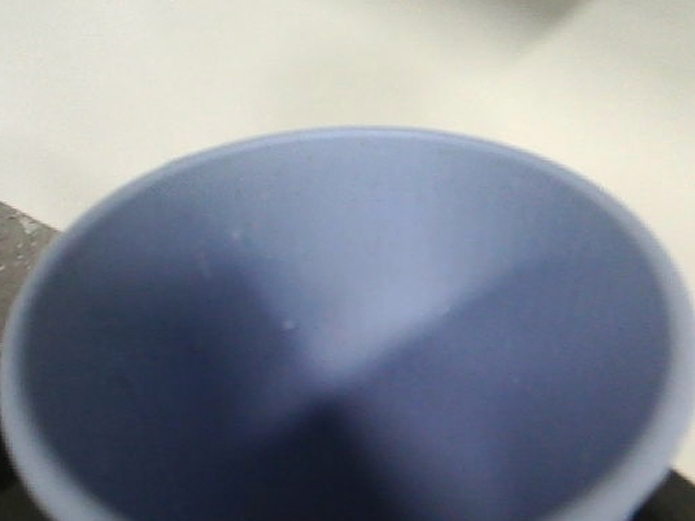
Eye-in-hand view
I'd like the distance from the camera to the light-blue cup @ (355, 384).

Around 14.0 cm.

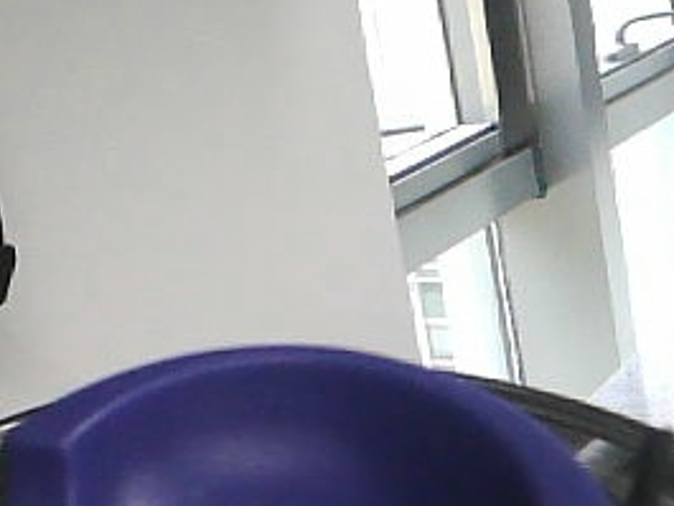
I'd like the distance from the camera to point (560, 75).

Around 160.2 cm.

